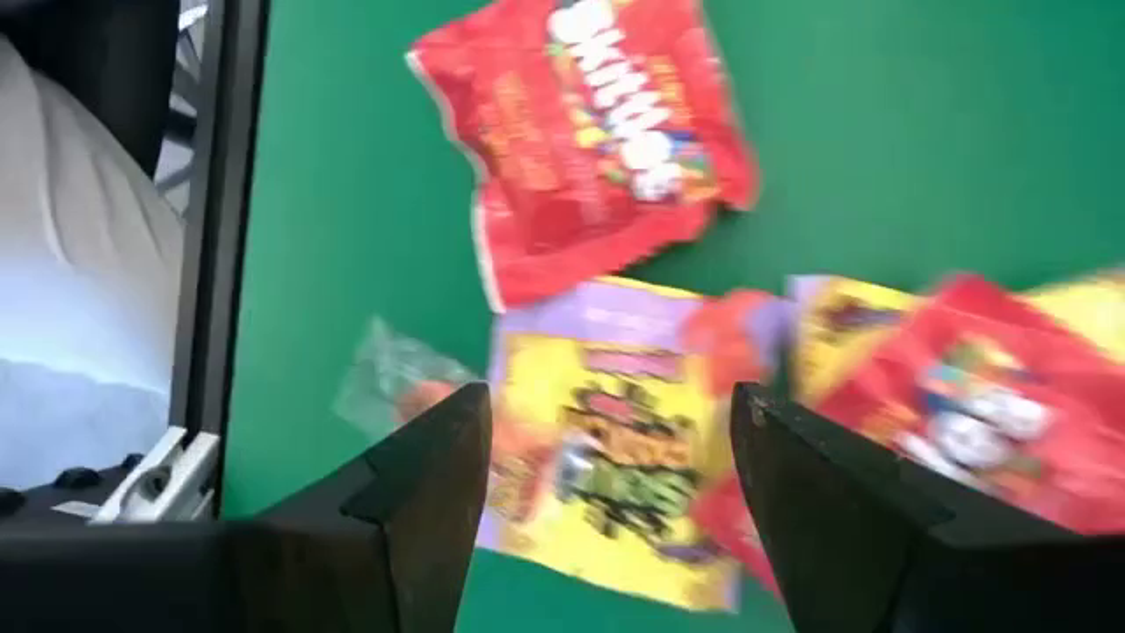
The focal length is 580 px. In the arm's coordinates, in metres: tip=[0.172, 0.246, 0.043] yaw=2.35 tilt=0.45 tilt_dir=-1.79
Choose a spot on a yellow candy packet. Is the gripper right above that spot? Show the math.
Yellow candy packet: pixel (849, 308)
Where the gripper would land: (642, 387)
Error right in the image ≈ 0.049 m
Error up in the image ≈ 0.020 m
Image right, in the arm's axes = (cos(yaw), sin(yaw)) = (cos(2.35), sin(2.35)) = (-0.703, 0.711)
Image up, in the arm's axes = (-sin(yaw), cos(yaw)) = (-0.711, -0.703)
Move = error right × image right + error up × image up = 0.049 × (-0.703, 0.711) + 0.020 × (-0.711, -0.703) = (-0.049, 0.021) m
Goal = tip + move = (0.172, 0.246) + (-0.049, 0.021) = (0.123, 0.267) m
Distance to move = √((-0.049)² + 0.021²) = 0.053 m
Lined up (within 0.02 m)? 0.053 ≥ 0.02, so no
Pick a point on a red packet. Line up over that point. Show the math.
Red packet: pixel (987, 392)
Where the gripper would land: (642, 387)
Error right in the image ≈ 0.072 m
Error up in the image ≈ 0.002 m
Image right, in the arm's axes = (cos(yaw), sin(yaw)) = (cos(2.35), sin(2.35)) = (-0.703, 0.711)
Image up, in the arm's axes = (-sin(yaw), cos(yaw)) = (-0.711, -0.703)
Move = error right × image right + error up × image up = 0.072 × (-0.703, 0.711) + 0.002 × (-0.711, -0.703) = (-0.052, 0.050) m
Goal = tip + move = (0.172, 0.246) + (-0.052, 0.050) = (0.120, 0.296) m
Distance to move = √((-0.052)² + 0.050²) = 0.072 m
Lined up before the move (within 0.02 m)? 0.072 ≥ 0.02, so no
